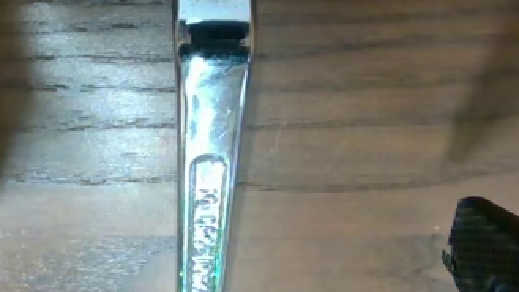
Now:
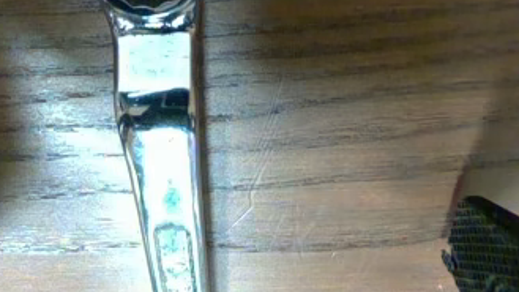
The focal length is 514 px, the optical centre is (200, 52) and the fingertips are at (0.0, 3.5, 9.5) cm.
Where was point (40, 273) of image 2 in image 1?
[56, 206]
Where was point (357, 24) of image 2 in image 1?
out of view
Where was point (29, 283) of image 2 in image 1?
[44, 215]
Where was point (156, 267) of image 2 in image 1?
[187, 201]
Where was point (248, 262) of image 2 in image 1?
[262, 200]
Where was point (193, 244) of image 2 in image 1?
[226, 180]
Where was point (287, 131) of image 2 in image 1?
[320, 73]
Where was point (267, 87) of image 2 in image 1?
[305, 28]
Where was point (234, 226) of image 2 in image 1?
[254, 165]
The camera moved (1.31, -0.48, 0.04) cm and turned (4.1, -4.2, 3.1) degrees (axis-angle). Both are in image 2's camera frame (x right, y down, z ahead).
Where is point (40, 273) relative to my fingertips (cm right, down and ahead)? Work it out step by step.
In image 1: (56, 206)
Lens distortion: small
With the camera's turn undone = (56, 206) rotated by (-4.1, 4.2, -3.1) degrees = (102, 251)
Shift in x = 102 - 40 = 62 px
Pixels from centre = 102 - 200 = -98 px
Depth = (focal length * move right - pixels from centre * move ahead) / shift = (514 * 1.31 - (-98) * 0.04) / 62 = (673.34 - (-3.92)) / 62 = 677.26 / 62 = 10.9 cm
Right of the camera = (x - centre x) * depth / focal length = (40 - 200) * 10.9 / 514 = -3.4 cm
Down from the camera = (y - centre y) * depth / focal length = (273 - 52) * 10.9 / 514 = 4.7 cm
Offset = (right, down, depth) - fingertips = (-3.4, 4.7, 10.9) - (0.0, 3.5, 9.5) = (-3.4, 1.2, 1.4) cm
Between the fingers? maybe
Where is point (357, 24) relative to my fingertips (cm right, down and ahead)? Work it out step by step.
In image 1: out of view, so can't triangulate
Depth by eye ≈ 7.8 cm
Right of the camera = (x - centre x) * depth / focal length = (357 - 200) * 7.8 / 514 = 2.4 cm
Down from the camera = (y - centre y) * depth / focal length = (24 - 52) * 7.8 / 514 = -0.4 cm
Offset = (right, down, depth) - fingertips = (2.4, -0.4, 7.8) - (0.0, 3.5, 9.5) = (2.4, -3.9, -1.7) cm
Between the fingers? no
